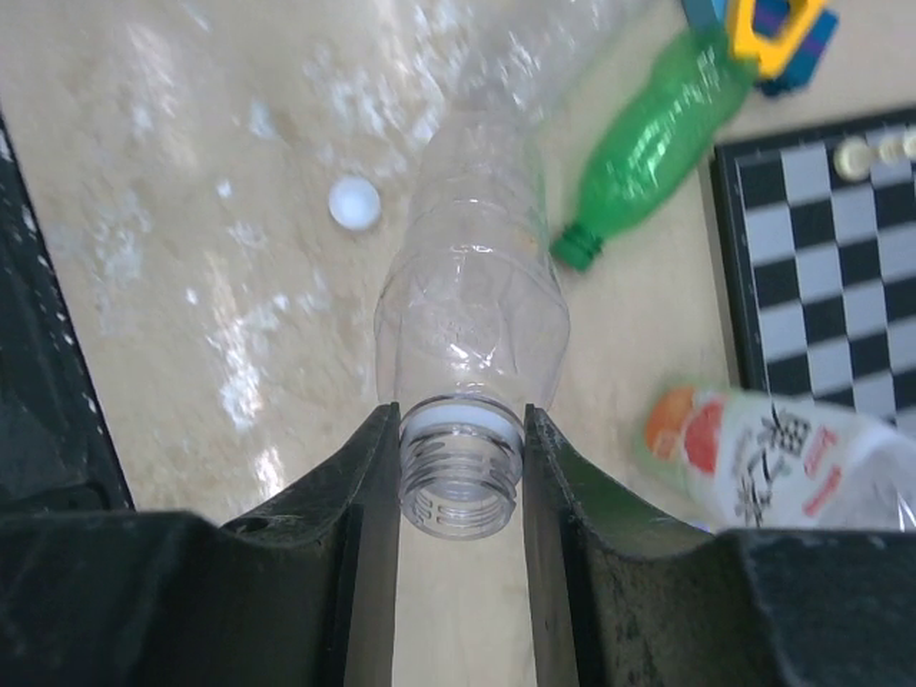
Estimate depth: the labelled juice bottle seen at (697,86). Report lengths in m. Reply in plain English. From the lens, the labelled juice bottle seen at (697,86) is about 0.333 m away.
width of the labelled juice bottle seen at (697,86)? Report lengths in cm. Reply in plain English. Side to side, the width of the labelled juice bottle seen at (697,86) is about 5.7 cm.
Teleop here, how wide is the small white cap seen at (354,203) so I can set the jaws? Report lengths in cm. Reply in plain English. A grasp on the small white cap seen at (354,203) requires a jaw opening of about 3.2 cm.
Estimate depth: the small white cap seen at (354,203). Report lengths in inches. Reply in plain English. The range from the camera to the small white cap seen at (354,203) is 13.8 in.
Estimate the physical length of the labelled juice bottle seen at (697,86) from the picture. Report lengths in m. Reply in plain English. The longest measurement of the labelled juice bottle seen at (697,86) is around 0.159 m.
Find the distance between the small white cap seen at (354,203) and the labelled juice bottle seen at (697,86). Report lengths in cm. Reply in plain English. The straight-line distance between the small white cap seen at (354,203) and the labelled juice bottle seen at (697,86) is 21.9 cm.
